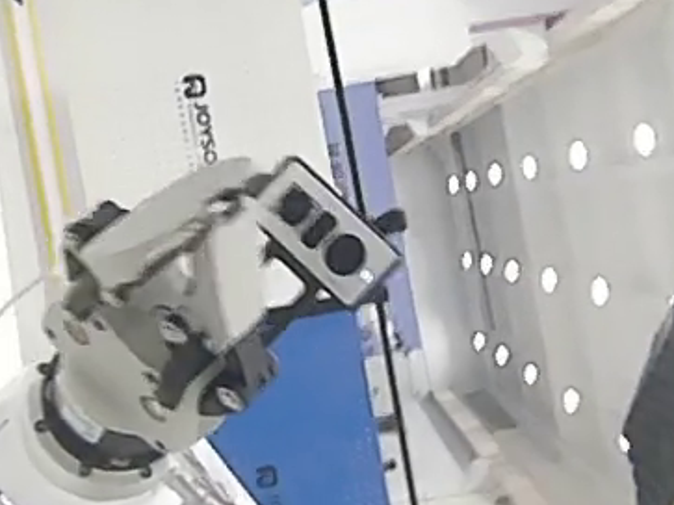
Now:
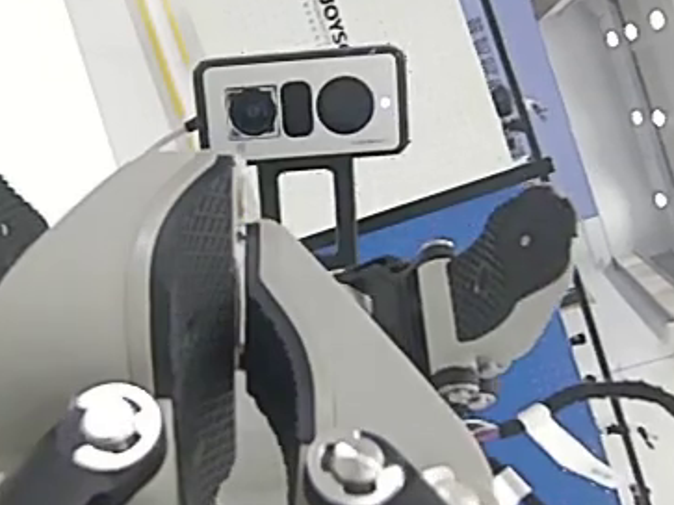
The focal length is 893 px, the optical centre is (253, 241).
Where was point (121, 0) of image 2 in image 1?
[3, 71]
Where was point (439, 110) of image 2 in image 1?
hidden
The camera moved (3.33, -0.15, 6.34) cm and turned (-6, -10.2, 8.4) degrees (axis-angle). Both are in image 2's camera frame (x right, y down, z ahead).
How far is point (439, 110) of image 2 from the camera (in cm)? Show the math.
Same point in image 1: hidden, so can't triangulate
Estimated depth ≈ 305.2 cm
